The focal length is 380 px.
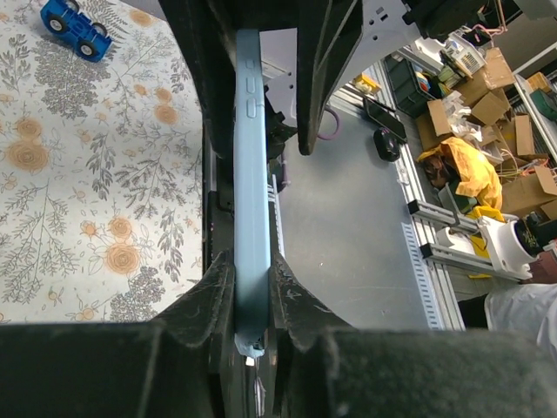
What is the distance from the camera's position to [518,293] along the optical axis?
40.73 inches

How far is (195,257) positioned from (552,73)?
4.777 m

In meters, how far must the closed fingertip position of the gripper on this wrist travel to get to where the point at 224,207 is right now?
0.432

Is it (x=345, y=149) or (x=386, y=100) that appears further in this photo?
(x=386, y=100)

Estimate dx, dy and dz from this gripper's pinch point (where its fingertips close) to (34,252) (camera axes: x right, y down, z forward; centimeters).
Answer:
(-26.3, 2.9, 25.3)

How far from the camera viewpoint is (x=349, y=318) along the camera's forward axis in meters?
0.634

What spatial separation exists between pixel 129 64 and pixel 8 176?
0.282 m

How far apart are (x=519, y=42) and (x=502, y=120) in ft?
3.714

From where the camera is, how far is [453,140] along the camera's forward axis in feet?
8.971

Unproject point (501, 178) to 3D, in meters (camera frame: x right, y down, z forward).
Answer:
(1.862, -0.258, 3.207)

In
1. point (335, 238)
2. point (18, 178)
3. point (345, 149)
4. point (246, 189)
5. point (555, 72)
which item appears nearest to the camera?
point (246, 189)

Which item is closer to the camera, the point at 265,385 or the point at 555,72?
the point at 265,385

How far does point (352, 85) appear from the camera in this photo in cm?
101.6

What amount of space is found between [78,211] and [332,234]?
16.96 inches

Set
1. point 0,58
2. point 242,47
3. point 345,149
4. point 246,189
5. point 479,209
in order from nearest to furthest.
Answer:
point 246,189, point 242,47, point 0,58, point 345,149, point 479,209

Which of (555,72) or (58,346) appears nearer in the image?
(58,346)

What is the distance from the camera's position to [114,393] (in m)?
0.030

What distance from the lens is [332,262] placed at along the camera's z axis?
2.194 feet

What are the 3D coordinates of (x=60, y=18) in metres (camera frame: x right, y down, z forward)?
(-0.312, -0.272, 0.517)

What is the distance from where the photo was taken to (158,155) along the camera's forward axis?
1.830ft

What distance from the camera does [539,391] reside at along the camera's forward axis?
3.1cm

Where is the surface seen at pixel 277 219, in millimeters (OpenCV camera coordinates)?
(-3, 17, 635)

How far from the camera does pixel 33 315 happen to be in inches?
14.76

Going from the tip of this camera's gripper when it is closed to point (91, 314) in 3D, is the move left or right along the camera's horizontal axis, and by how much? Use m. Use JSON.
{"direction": "left", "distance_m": 0.200}

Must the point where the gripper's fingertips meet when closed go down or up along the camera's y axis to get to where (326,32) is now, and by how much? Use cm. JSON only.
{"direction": "up", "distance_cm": 9.6}

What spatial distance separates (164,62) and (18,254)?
0.414 metres

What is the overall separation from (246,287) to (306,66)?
0.098m
